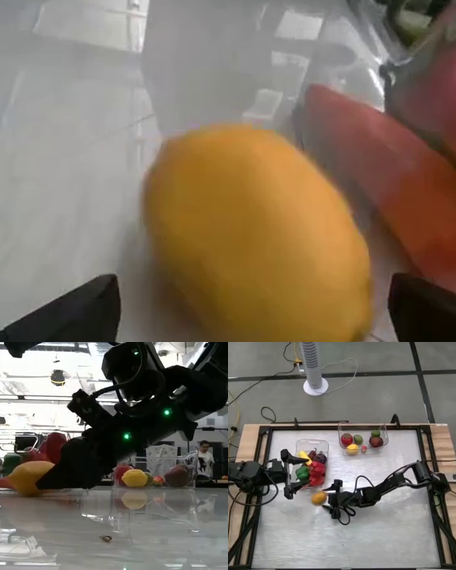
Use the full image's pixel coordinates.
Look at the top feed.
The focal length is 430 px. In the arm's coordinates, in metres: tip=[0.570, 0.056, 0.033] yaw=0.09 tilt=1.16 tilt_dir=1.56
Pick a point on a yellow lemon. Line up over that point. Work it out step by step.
Yellow lemon: at (257, 239)
Where the gripper would land: (253, 295)
Offset right in the picture: about -0.001 m
Offset up in the picture: about 0.009 m
Picture right, in the arm's axes = (cos(yaw), sin(yaw)) = (cos(0.09), sin(0.09)) = (0.996, 0.090)
Picture up, in the arm's axes = (-sin(yaw), cos(yaw)) = (-0.090, 0.996)
Move = offset right * picture right + offset up * picture up = -0.001 * (0.996, 0.090) + 0.009 * (-0.090, 0.996) = (-0.002, 0.009) m
New position = tip + move = (0.570, 0.056) + (-0.002, 0.009) = (0.568, 0.065) m
Length of the move = sqrt((-0.002)^2 + 0.009^2) = 0.009 m
Lined up before the move (within 0.02 m)? 0.009 < 0.02, so yes
